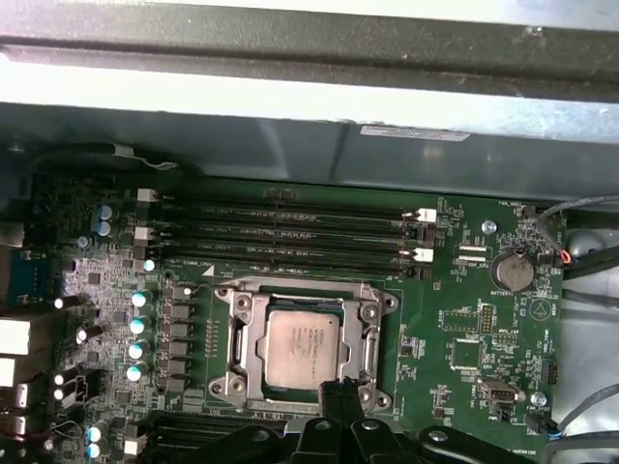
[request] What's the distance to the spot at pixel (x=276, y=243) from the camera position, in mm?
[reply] The depth is 214 millimeters.
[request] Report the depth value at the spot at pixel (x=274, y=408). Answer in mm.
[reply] The depth is 215 millimeters.
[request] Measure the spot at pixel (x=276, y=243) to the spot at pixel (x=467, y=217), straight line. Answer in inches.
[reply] Best guess: 4.3 inches.
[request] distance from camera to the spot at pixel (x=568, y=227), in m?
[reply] About 0.229 meters from the camera.
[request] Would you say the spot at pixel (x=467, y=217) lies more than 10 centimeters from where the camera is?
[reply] yes
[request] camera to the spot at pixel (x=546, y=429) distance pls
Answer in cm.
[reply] Somewhere near 19.9 centimeters.
